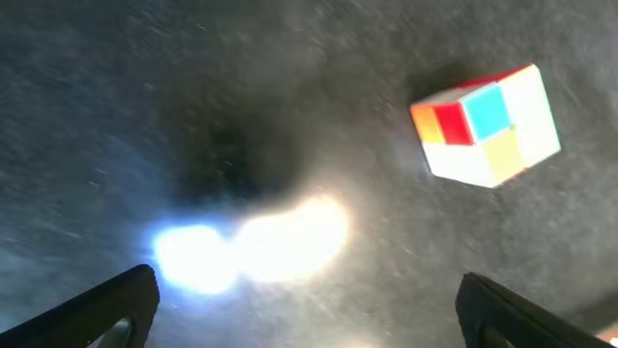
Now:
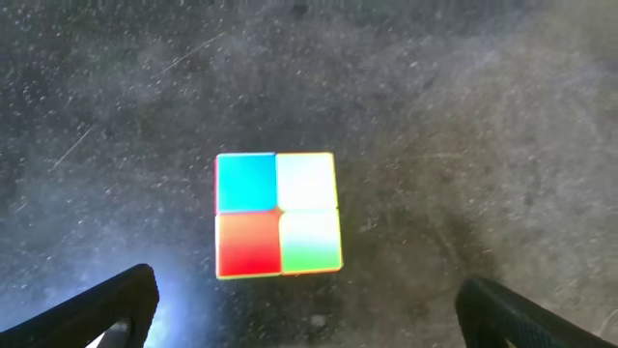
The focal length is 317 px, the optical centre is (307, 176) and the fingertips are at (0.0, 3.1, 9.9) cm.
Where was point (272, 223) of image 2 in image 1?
[511, 136]
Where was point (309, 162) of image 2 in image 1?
[522, 78]
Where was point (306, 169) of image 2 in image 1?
[522, 84]
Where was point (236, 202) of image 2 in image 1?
[485, 131]
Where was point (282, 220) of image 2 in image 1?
[516, 131]
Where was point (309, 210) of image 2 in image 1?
[531, 115]
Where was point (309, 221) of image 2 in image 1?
[533, 124]
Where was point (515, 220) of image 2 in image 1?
out of view
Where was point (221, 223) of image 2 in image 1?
[484, 151]
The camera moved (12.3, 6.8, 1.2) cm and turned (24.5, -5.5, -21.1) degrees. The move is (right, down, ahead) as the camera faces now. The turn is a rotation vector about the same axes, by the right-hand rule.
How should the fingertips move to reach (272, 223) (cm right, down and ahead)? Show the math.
In image 1: (511, 136)
Lens distortion: small
With the camera's turn undone = (511, 136) rotated by (-24.5, 5.5, 21.1) degrees = (553, 373)
Parallax in x = 553 - 272 = 281 px
Pixels from centre = 553 - 307 = 246 px
Depth = (focal length * move right - pixels from centre * move ahead) / parallax = (317 * 12.3 - 246 * 1.2) / 281 = (3899.1 - 295.2) / 281 = 3603.9 / 281 = 12.8 cm
Right of the camera = (x - centre x) * depth / focal length = (272 - 307) * 12.8 / 317 = -1.4 cm
Down from the camera = (y - centre y) * depth / focal length = (223 - 176) * 12.8 / 317 = 1.9 cm
Offset = (right, down, depth) - fingertips = (-1.4, 1.9, 12.8) - (0.0, 3.1, 9.9) = (-1.4, -1.2, 2.9) cm
Between the fingers? no
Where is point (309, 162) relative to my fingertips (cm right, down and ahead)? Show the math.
In image 1: (522, 78)
Lens distortion: small
With the camera's turn undone = (522, 78) rotated by (-24.5, 5.5, 21.1) degrees = (570, 309)
Parallax in x = 570 - 309 = 261 px
Pixels from centre = 570 - 307 = 263 px
Depth = (focal length * move right - pixels from centre * move ahead) / parallax = (317 * 12.3 - 263 * 1.2) / 261 = (3899.1 - 315.6) / 261 = 3583.5 / 261 = 13.7 cm
Right of the camera = (x - centre x) * depth / focal length = (309 - 307) * 13.7 / 317 = 0.1 cm
Down from the camera = (y - centre y) * depth / focal length = (162 - 176) * 13.7 / 317 = -0.6 cm
Offset = (right, down, depth) - fingertips = (0.1, -0.6, 13.7) - (0.0, 3.1, 9.9) = (0.1, -3.7, 3.8) cm
Between the fingers? no
